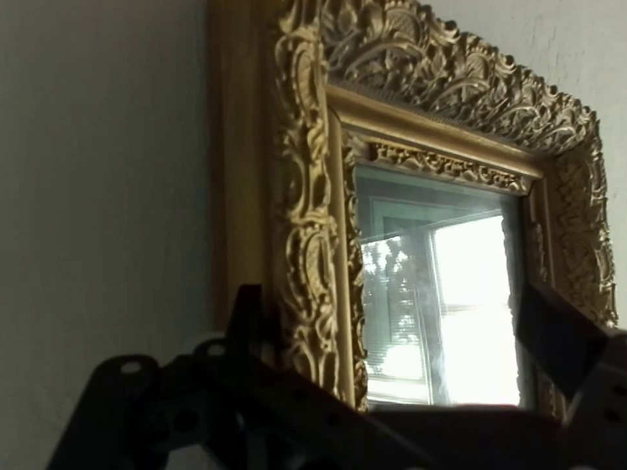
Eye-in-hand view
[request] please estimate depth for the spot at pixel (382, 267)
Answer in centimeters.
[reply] 22.1 cm
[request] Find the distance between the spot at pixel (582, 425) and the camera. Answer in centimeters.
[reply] 8.1 cm
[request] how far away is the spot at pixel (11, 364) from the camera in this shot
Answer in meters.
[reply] 0.134 m
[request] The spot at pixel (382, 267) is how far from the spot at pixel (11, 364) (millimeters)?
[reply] 148 mm
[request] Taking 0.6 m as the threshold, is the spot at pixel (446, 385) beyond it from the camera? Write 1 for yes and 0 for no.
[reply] 0
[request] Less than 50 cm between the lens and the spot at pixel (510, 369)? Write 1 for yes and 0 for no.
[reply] 1
